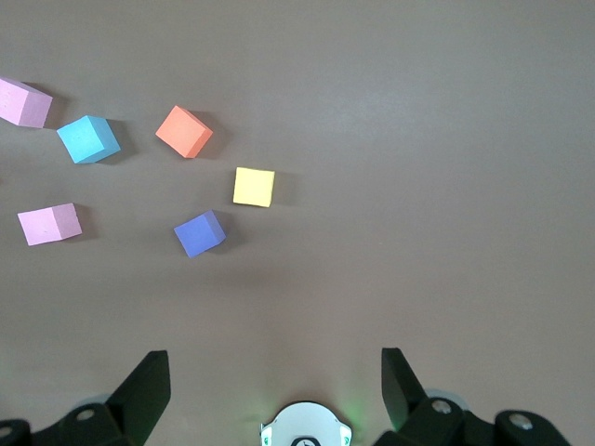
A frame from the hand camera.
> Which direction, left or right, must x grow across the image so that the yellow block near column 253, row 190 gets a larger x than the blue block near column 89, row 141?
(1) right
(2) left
(1)
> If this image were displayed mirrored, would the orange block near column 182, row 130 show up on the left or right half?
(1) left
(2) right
(2)
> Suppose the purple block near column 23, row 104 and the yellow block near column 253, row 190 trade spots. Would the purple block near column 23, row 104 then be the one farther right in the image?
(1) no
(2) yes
(2)
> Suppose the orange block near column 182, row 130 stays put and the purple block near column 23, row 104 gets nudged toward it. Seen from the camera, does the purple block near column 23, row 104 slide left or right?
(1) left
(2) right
(2)
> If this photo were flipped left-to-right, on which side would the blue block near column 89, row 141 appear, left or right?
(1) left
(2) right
(2)
